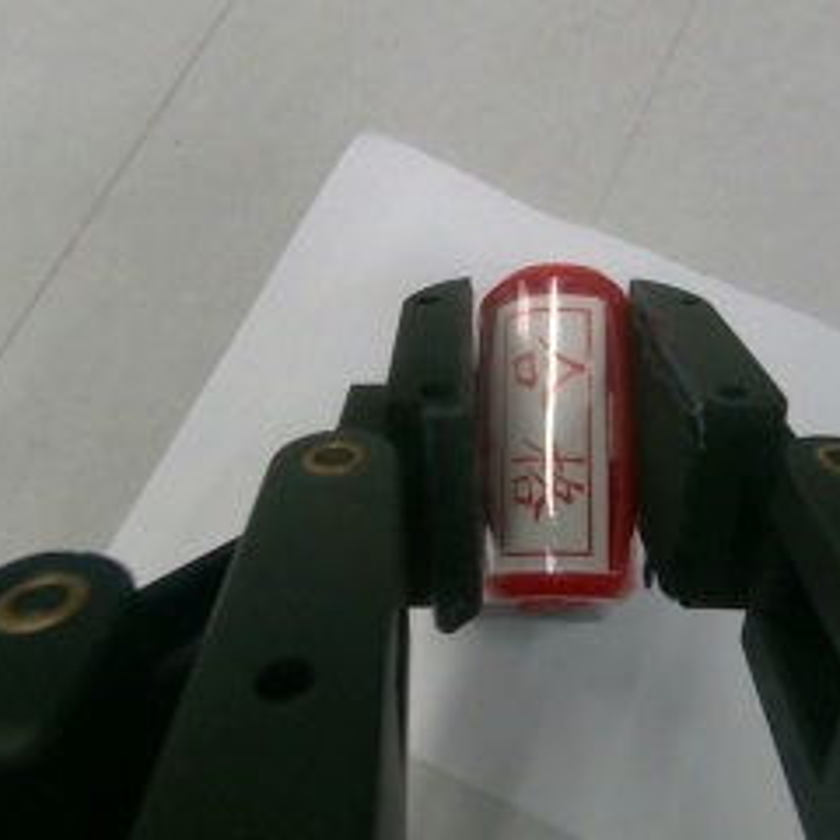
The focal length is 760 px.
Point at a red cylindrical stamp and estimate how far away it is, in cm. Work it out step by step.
Position in the image: (554, 435)
Opposite edges: (551, 264), (560, 607)
Apparent size = √((560 - 551)² + (607 - 264)²) = 343 px
True size ≈ 4.8 cm
Depth = focal length × true size / apparent size = 760 × 4.8 / 343 = 10.6 cm
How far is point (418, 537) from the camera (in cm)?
8.9
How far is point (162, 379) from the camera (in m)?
0.142
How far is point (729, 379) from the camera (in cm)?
8.7
